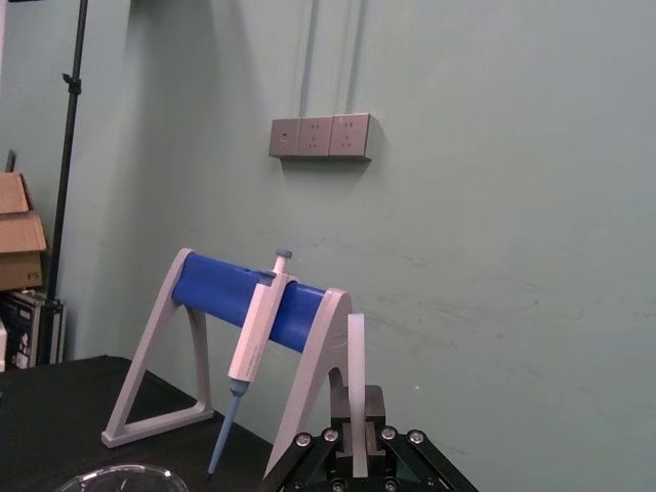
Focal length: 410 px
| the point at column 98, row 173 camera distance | 1.53 m. |
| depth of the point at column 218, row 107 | 1.13 m. |
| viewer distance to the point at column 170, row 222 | 1.25 m. |
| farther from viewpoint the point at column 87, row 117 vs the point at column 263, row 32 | The point at column 87, row 117. |
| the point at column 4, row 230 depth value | 1.57 m. |
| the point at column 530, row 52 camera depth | 0.67 m. |
